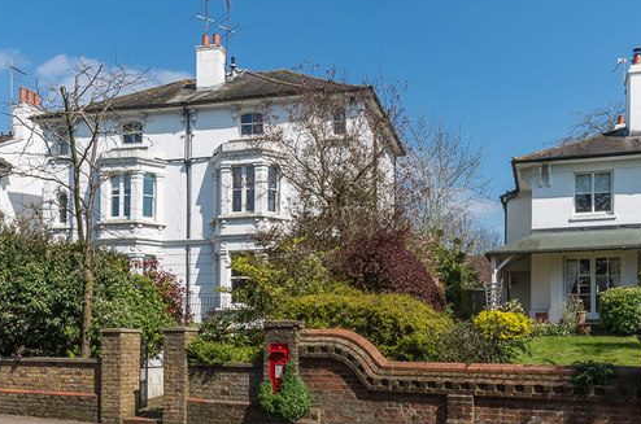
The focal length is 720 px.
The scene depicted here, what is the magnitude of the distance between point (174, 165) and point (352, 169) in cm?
1492

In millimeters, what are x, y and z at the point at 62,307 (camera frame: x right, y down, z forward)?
(-5489, 2044, 15018)

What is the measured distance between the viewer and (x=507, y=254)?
26.6 m

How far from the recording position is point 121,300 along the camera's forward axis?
1562 cm

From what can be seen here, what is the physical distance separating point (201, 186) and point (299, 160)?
1288cm

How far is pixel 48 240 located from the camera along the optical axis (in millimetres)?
16874

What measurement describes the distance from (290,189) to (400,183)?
8619 mm

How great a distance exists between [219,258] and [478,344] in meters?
20.7

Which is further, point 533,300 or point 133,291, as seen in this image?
point 533,300

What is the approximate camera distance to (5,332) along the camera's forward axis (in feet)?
48.7

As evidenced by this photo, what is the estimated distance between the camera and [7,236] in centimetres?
1603

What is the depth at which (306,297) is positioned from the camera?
12.7 meters

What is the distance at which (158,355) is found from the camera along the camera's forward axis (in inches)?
649

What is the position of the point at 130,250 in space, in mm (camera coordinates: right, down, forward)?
(-8368, 1714, 31220)

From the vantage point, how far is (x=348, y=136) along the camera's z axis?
20.9 meters

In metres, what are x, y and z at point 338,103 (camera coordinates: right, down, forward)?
(0.52, -3.29, 21.94)

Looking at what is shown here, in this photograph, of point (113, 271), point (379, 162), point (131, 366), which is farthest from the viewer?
point (379, 162)

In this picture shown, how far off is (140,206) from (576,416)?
25419 millimetres

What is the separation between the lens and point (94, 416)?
13.6 metres

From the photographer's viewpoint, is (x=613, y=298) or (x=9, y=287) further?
(x=613, y=298)

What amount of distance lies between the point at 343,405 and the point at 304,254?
514 centimetres

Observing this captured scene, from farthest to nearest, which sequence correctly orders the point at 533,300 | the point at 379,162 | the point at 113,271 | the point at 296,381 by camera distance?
the point at 533,300 > the point at 379,162 > the point at 113,271 > the point at 296,381
